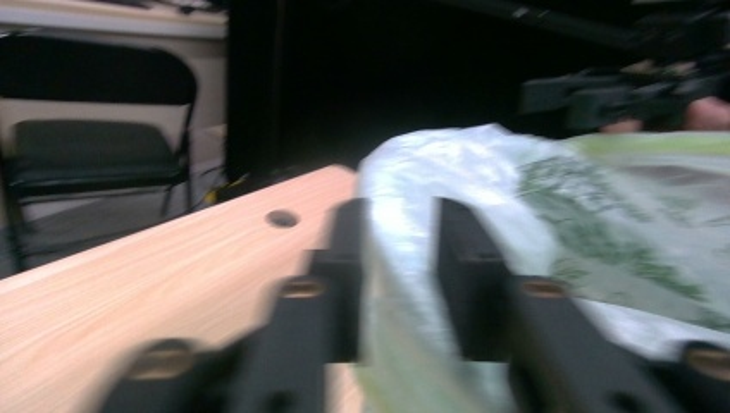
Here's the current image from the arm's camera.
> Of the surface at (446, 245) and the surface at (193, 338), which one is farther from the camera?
the surface at (193, 338)
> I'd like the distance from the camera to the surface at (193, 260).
45.5 centimetres
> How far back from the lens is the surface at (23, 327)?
33.4 centimetres
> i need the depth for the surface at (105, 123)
123.6 centimetres
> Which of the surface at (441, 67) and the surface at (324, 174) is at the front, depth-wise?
the surface at (324, 174)
